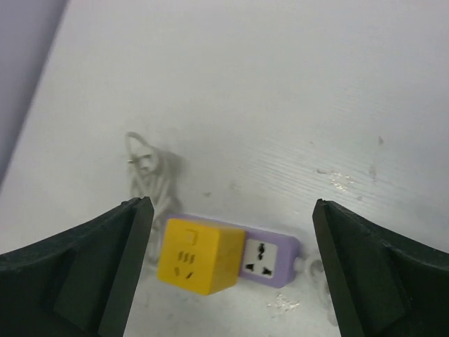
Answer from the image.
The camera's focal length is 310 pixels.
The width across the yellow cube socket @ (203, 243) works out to 3.2 inches.
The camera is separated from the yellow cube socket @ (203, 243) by 10.8 inches.
